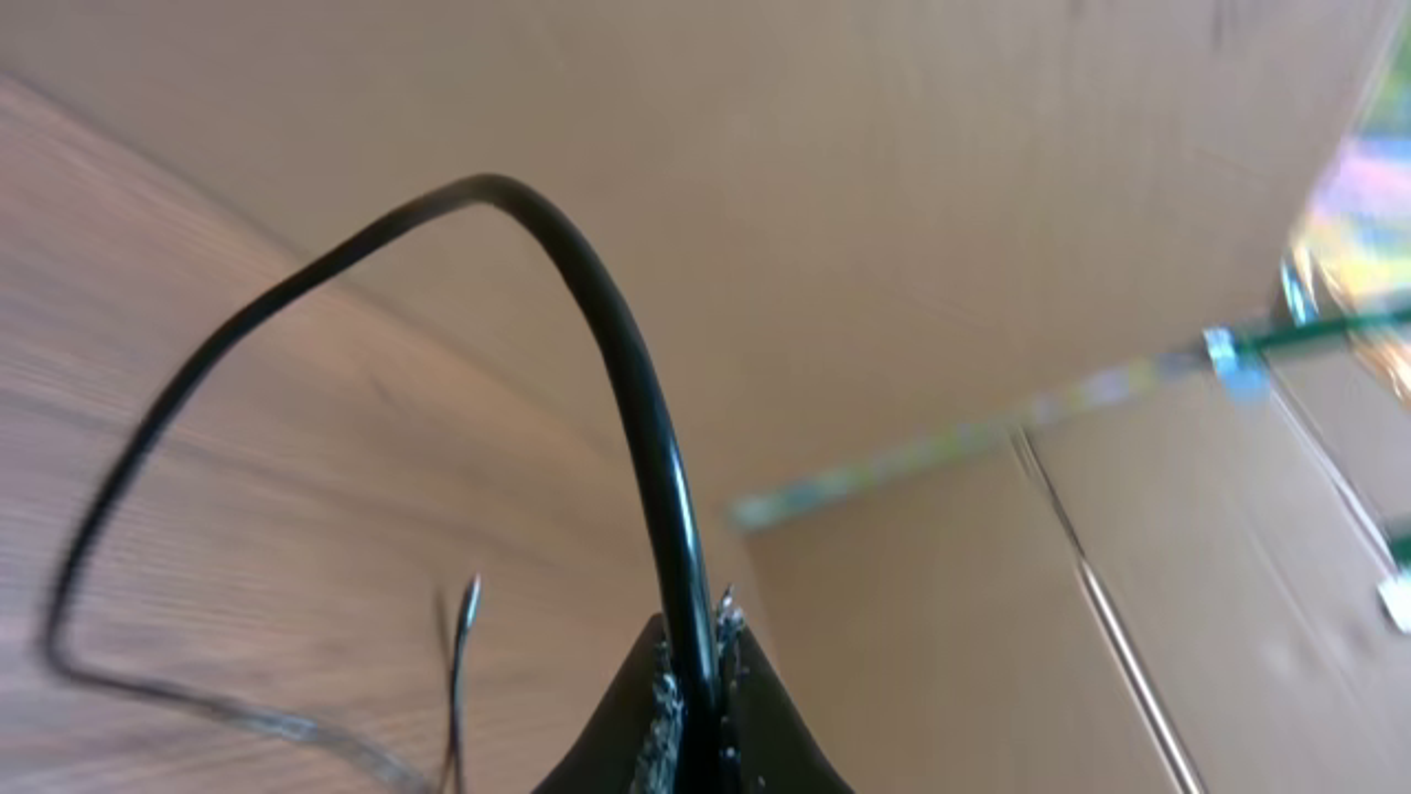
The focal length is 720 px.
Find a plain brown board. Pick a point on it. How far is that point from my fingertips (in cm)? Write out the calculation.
Where the fingertips would meet: at (700, 652), depth ≈ 9.5 cm
Plain brown board: at (1231, 552), depth ≈ 85.4 cm
Forward = object depth - fingertip depth = 85.4 - 9.5 = 75.9 cm
Right of the fingertips ≈ 63.1 cm
Down from the fingertips ≈ 15.1 cm
Straight-line distance = √(forward² + right² + down²) = √(75.9² + 63.1² + 15.1²) = 99.9 cm
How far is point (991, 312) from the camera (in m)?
0.763
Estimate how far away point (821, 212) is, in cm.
57.3
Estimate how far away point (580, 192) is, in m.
0.495
